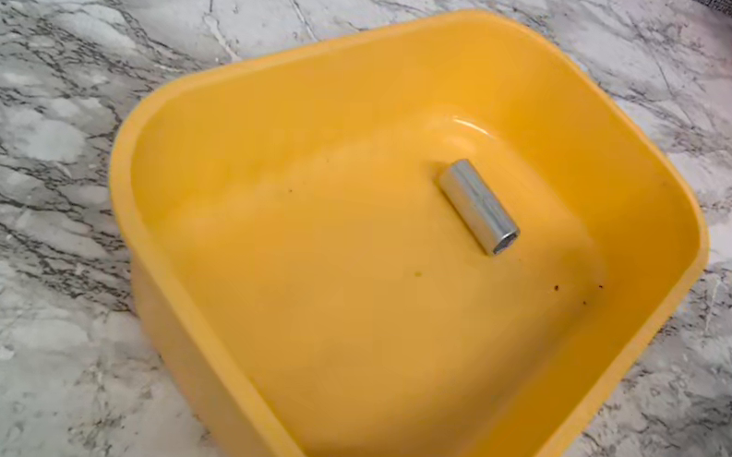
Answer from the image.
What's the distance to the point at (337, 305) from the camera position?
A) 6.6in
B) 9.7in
B
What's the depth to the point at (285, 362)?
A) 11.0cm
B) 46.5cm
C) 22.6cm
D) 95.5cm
C
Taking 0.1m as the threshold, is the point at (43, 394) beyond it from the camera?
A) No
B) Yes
B
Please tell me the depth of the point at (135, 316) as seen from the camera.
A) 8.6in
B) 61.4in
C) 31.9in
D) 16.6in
A
